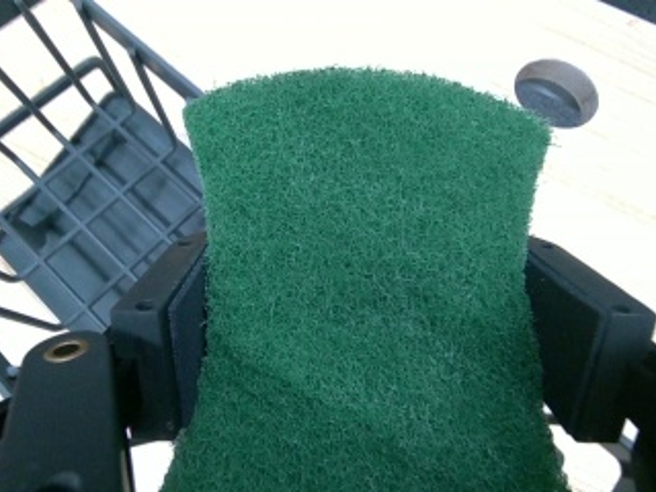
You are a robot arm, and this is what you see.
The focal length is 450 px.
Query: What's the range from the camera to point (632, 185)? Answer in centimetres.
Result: 24.5 cm.
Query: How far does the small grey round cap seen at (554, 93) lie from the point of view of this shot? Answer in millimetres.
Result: 279 mm.
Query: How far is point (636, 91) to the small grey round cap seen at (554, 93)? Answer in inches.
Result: 1.8 in.
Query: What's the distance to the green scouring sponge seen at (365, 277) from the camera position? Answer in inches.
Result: 3.0 in.
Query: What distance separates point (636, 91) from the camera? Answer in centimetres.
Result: 26.6 cm.
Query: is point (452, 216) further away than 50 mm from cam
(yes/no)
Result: Yes.
